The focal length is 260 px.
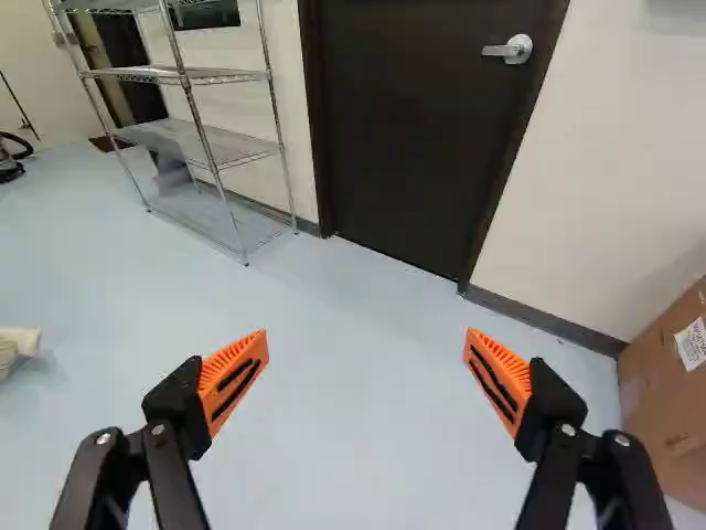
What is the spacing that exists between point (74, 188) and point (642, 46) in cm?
355.7

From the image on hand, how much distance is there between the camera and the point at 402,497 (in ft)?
2.31

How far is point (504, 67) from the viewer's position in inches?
32.26

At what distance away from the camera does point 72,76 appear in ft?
9.09

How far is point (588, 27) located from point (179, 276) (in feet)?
5.96

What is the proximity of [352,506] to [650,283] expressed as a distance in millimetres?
1161

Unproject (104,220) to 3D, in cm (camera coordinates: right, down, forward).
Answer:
(-176.9, -39.0, 177.2)

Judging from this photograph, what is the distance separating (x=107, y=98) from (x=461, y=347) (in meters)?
5.26

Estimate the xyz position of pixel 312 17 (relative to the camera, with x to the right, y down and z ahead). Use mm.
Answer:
(-194, -1029, 1017)

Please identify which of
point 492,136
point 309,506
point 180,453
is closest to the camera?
point 180,453

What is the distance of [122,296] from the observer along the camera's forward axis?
48.75 inches

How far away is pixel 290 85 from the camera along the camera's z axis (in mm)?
1204

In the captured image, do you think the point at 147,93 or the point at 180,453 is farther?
the point at 147,93

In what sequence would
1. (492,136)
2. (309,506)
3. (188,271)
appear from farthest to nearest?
(188,271), (492,136), (309,506)

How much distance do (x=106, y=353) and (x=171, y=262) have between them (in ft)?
1.90

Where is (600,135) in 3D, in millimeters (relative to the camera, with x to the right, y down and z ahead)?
(701, -416, 749)

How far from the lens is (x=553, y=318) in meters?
1.10

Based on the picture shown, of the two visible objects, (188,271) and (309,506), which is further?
(188,271)

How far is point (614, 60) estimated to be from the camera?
2.157 ft

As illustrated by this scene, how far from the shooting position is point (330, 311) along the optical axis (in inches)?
46.77

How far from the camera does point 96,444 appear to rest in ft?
0.31

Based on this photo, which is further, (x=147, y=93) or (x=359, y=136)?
(x=147, y=93)

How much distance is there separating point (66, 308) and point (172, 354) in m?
0.67
